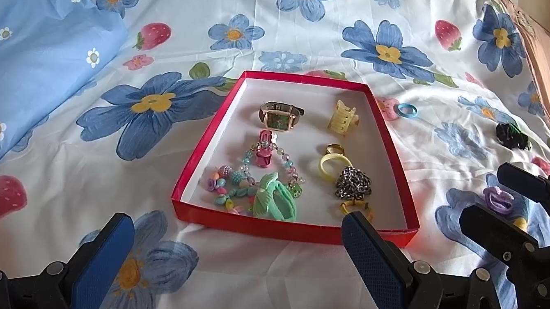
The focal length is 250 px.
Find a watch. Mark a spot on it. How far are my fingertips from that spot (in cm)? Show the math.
Where the fingertips would meet: at (237, 207), depth ≈ 13.1 cm
Watch: at (275, 115), depth ≈ 31.8 cm
Forward = object depth - fingertip depth = 31.8 - 13.1 = 18.7 cm
Right of the fingertips ≈ 4.8 cm
Down from the fingertips ≈ -6.8 cm
Straight-line distance = sqrt(forward^2 + right^2 + down^2) = sqrt(18.7^2 + 4.8^2 + (-6.8)^2) = 20.5 cm
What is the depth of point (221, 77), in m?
0.515
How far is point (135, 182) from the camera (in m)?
0.282
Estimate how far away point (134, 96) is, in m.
0.476
